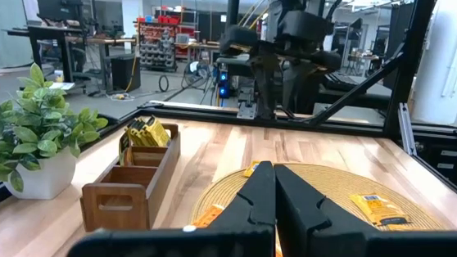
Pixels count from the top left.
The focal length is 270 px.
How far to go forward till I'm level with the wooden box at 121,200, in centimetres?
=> Approximately 17.4 cm.
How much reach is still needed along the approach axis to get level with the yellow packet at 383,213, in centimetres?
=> 16.3 cm ahead.
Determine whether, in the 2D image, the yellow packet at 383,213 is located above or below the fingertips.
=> In the 2D image, the yellow packet at 383,213 is below the fingertips.
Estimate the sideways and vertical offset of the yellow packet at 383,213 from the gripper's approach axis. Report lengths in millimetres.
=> It's 145 mm right and 145 mm down.
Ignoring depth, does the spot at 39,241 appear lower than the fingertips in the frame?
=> Yes.
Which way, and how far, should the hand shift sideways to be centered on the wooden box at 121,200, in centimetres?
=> It's 16.9 cm left.
